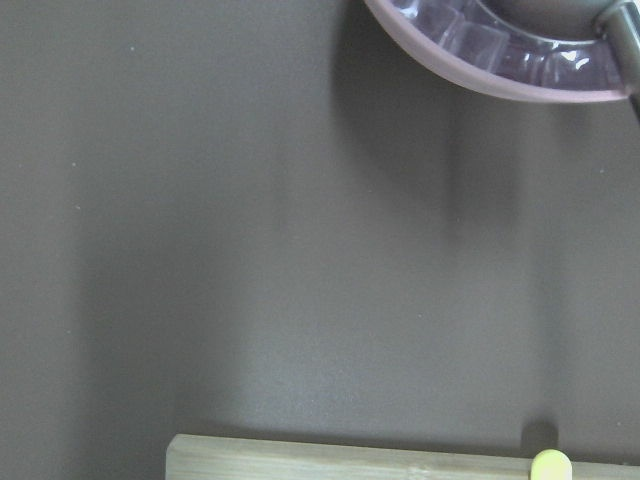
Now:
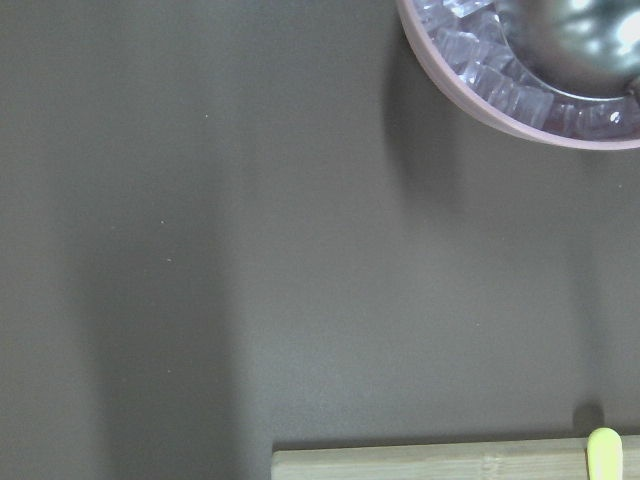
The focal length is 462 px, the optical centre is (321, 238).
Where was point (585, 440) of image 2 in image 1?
[530, 462]
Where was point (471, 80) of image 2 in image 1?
[416, 13]
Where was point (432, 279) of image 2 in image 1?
[372, 258]
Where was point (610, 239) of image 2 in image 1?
[584, 232]
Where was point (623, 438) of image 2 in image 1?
[575, 464]
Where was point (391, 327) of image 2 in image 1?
[320, 308]
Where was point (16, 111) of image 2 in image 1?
out of view
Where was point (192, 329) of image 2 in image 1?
[96, 287]
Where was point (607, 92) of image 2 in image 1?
[572, 29]
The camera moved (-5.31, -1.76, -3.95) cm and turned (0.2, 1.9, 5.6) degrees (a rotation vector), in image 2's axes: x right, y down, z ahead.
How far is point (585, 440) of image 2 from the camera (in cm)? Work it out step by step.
Same point in image 1: (530, 462)
Lens distortion: small
Without the rotation = (530, 462) rotated by (-0.2, -1.9, -5.6) degrees = (533, 440)
Disparity in x = 533 - 585 = -52 px
Pixels from centre = 533 - 321 = 212 px
Depth = (focal length · move right - pixels from centre · move ahead) / disparity = (462 · (-5.31) - 212 · (-3.95)) / (-52) = (-2453.22 - (-837.4)) / (-52) = -1615.82 / (-52) = 31.1 cm
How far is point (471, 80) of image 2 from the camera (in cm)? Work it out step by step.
Same point in image 1: (416, 13)
Lens distortion: small
Without the rotation = (416, 13) rotated by (-0.2, -1.9, -5.6) degrees = (378, 9)
Disparity in x = 378 - 471 = -93 px
Pixels from centre = 378 - 321 = 57 px
Depth = (focal length · move right - pixels from centre · move ahead) / disparity = (462 · (-5.31) - 57 · (-3.95)) / (-93) = (-2453.22 - (-225.15)) / (-93) = -2228.07 / (-93) = 24.0 cm
